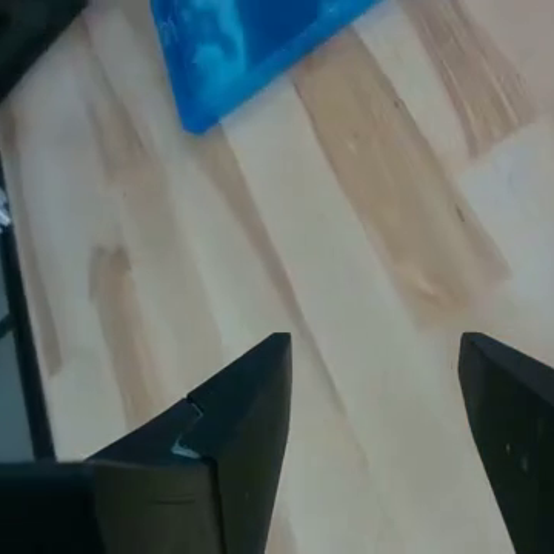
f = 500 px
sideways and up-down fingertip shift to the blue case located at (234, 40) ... left 0.069 m, then up 0.082 m
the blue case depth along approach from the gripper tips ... 0.210 m
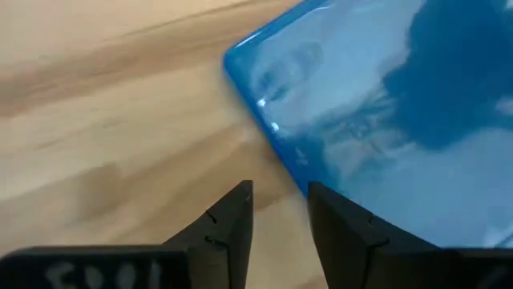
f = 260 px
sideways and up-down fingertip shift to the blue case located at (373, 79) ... right 0.043 m, then up 0.044 m
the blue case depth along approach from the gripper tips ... 0.029 m
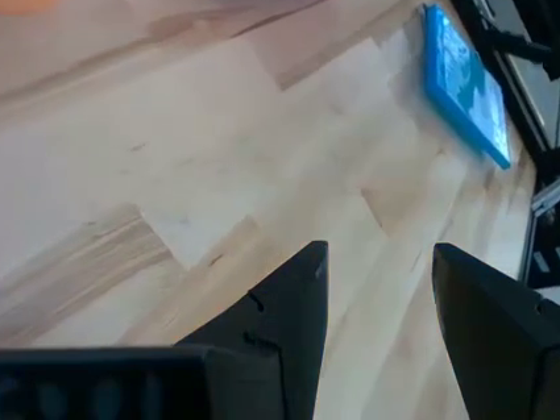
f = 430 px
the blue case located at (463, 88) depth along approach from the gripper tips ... 0.390 m
